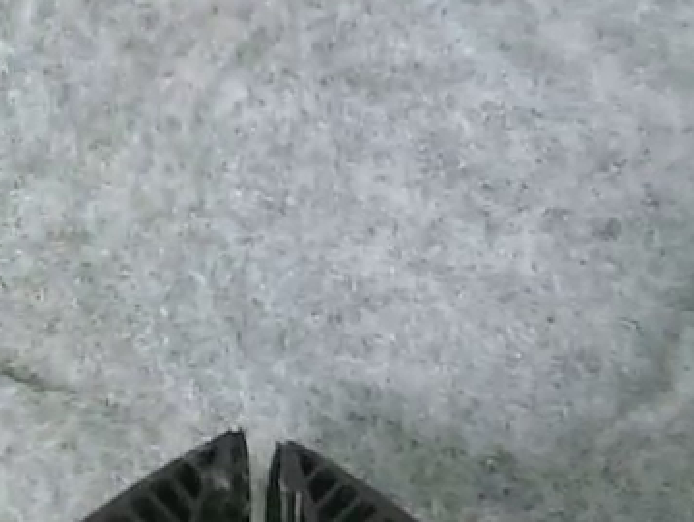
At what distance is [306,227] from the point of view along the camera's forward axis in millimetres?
172

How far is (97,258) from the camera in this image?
170 mm

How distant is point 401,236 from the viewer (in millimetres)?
171

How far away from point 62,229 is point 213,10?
57 mm

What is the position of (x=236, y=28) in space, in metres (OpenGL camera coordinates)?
(-0.023, 0.049, -0.187)

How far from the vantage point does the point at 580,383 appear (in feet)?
0.527

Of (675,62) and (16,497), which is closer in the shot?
(16,497)

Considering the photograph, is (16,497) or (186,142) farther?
(186,142)

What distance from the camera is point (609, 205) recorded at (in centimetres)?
17.3

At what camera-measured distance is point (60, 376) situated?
0.527ft

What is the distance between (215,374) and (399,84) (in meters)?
0.070

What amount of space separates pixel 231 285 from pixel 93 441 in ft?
0.127

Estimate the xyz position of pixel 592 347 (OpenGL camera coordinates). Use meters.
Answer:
(0.045, -0.016, -0.163)

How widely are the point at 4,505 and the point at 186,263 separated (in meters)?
0.055

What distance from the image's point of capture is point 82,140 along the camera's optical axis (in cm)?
17.8

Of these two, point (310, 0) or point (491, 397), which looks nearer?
point (491, 397)

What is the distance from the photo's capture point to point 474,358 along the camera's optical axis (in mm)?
163

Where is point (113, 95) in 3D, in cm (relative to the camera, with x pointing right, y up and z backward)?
(-4.9, 3.4, -18.2)

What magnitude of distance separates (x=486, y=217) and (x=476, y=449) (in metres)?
0.045

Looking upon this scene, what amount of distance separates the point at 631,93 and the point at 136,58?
10.1 centimetres

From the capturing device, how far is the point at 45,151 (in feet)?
0.582
